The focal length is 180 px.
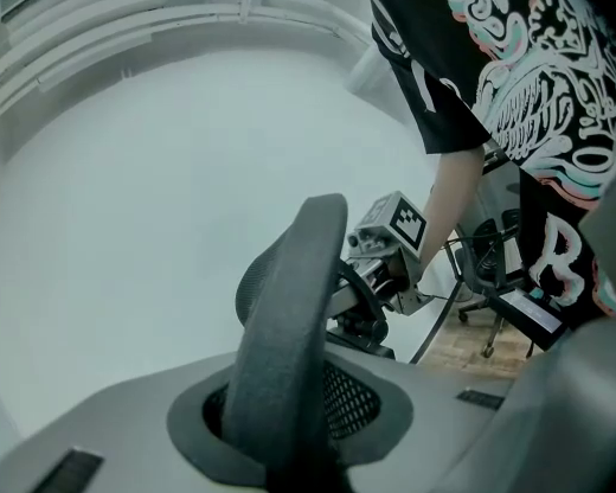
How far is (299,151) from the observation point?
895 millimetres

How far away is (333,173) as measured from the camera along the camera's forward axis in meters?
0.954

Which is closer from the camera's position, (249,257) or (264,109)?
(249,257)

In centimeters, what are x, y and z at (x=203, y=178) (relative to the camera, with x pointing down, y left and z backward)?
(-29.8, 43.5, -65.7)

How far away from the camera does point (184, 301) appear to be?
0.534 metres

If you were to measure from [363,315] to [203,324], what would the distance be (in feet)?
1.944

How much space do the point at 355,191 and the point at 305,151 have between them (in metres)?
0.356

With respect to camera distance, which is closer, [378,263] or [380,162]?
[378,263]

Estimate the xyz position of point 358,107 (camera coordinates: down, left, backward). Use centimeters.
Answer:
(-113.4, -43.4, -126.3)

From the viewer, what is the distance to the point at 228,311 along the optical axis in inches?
23.33

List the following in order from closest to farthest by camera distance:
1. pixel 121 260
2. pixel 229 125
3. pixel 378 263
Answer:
pixel 378 263 → pixel 121 260 → pixel 229 125

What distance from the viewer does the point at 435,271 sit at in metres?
1.203

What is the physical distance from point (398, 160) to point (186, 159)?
141.4 centimetres

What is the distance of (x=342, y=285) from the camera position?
20.3 centimetres

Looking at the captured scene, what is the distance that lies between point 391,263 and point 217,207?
2.194ft

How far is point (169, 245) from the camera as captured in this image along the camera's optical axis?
55.2 centimetres

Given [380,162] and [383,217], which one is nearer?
[383,217]

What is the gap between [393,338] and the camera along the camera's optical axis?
92.6 cm

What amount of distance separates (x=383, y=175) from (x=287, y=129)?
2.224ft

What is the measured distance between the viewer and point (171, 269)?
53.7 cm

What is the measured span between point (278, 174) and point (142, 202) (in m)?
0.608

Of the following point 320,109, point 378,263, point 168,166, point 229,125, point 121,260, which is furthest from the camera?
point 320,109

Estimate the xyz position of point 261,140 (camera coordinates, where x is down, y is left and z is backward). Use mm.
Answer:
(-541, 223, -815)
